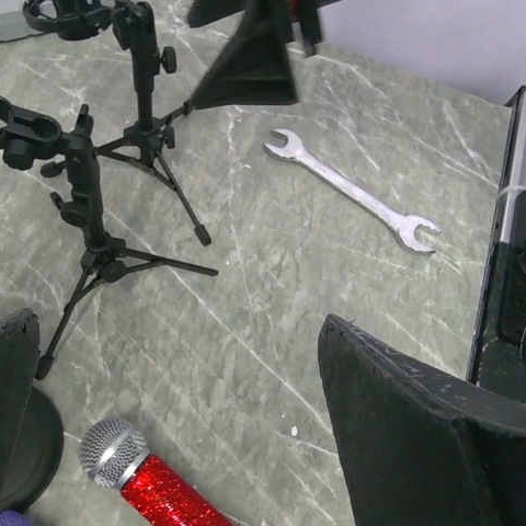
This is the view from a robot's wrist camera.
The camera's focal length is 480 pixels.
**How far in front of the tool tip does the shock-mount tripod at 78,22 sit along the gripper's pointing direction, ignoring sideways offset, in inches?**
12.1 in.

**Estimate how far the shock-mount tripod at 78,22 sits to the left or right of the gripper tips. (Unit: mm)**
93 mm left.

